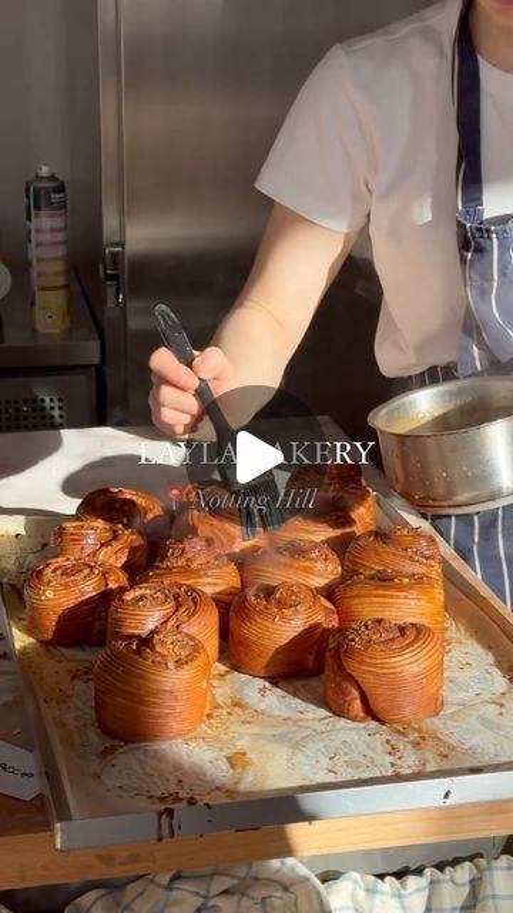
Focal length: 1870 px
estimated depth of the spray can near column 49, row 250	256.4 centimetres
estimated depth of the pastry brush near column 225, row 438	180.3 centimetres
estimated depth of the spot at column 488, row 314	187.3 centimetres
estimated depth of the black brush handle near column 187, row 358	177.2 centimetres
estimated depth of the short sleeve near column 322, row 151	193.4 centimetres
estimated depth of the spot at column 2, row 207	291.2 centimetres
